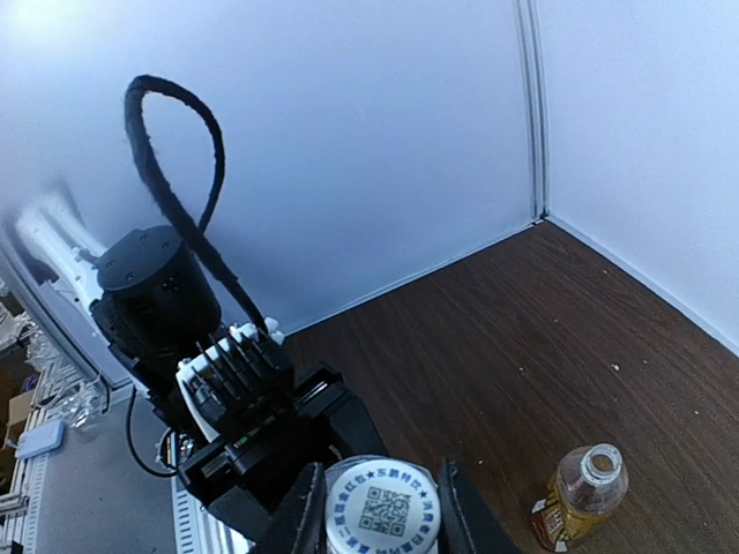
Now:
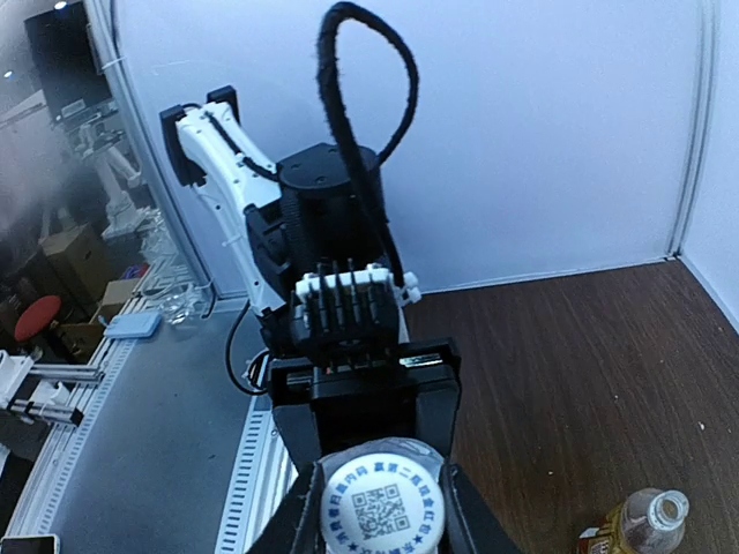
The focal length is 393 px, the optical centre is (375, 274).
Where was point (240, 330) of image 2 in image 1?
[136, 417]
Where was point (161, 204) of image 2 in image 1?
[30, 310]
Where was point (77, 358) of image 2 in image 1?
[3, 488]
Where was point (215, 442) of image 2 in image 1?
[152, 534]
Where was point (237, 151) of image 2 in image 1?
[73, 245]
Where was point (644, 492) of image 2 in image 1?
[573, 453]
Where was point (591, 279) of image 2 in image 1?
[464, 265]
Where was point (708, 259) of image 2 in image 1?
[574, 211]
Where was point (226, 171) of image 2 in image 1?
[67, 268]
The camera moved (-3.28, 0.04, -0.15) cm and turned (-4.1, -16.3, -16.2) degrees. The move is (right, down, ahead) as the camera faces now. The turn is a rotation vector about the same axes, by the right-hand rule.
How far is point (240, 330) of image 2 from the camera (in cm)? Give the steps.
In image 1: (136, 417)
Lens distortion: too large to triangulate
Depth by eye: about 70.2 cm
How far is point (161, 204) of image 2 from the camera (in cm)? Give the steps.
In image 1: (30, 310)
Lens distortion: too large to triangulate
Depth by eye: about 64.5 cm
